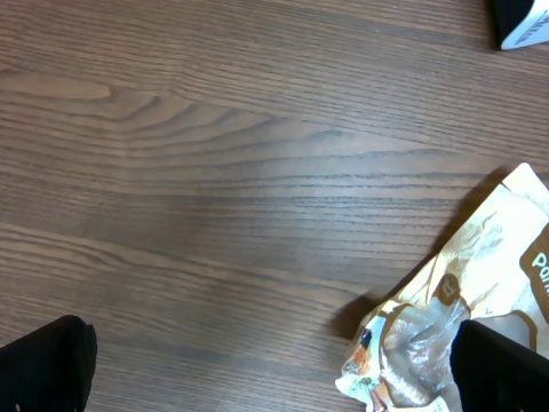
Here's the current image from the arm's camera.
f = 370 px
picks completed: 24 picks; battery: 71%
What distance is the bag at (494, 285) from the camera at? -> 293 mm
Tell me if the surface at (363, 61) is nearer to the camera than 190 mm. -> no
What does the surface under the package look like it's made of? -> wood, or a wood-look finish
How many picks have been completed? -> 24 picks
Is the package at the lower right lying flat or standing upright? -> lying flat
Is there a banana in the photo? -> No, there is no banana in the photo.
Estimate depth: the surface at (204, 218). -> 296 mm
